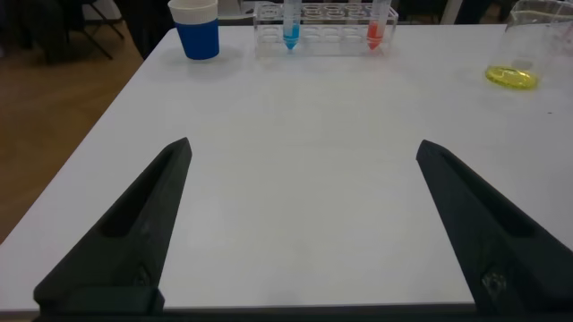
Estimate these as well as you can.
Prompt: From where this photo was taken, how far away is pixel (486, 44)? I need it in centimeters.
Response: Roughly 55.4 cm.

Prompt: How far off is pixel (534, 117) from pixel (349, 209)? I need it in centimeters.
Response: Somewhere around 30.8 cm.

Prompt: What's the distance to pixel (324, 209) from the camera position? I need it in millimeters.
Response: That's 275 mm.

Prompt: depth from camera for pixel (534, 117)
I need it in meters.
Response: Close to 0.380 m.

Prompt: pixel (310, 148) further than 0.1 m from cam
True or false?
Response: True.

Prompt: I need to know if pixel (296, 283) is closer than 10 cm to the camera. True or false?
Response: False.

